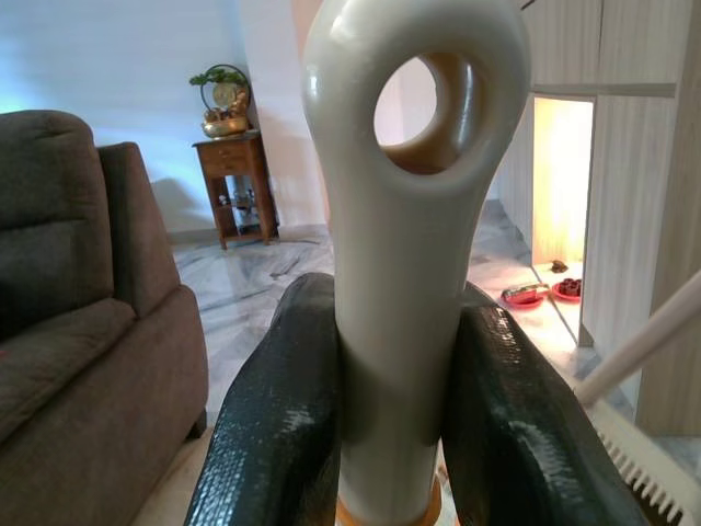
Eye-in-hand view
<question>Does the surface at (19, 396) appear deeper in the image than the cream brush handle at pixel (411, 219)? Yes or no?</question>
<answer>Yes.</answer>
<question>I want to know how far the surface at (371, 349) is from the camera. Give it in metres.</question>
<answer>0.068 m.</answer>
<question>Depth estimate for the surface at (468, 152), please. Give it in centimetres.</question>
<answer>6.2 cm.</answer>
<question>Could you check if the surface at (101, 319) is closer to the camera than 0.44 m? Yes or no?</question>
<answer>No.</answer>
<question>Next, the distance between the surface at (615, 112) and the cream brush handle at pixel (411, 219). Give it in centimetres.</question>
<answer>121.7 cm.</answer>
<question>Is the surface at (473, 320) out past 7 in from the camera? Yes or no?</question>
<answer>No.</answer>
